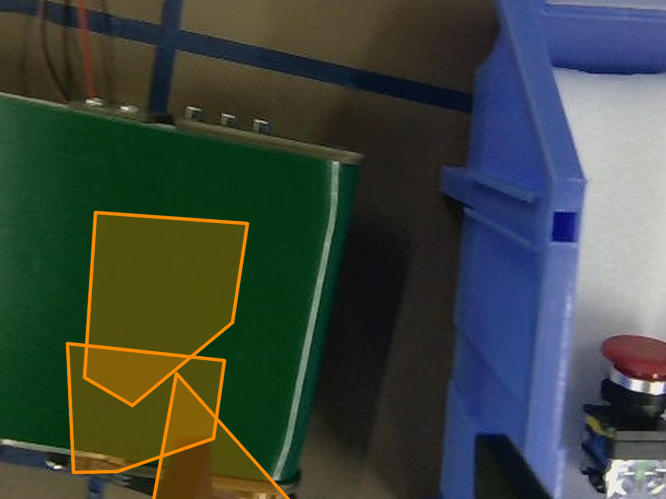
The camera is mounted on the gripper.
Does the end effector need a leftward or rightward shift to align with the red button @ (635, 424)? right
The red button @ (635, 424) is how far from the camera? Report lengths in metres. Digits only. 0.342
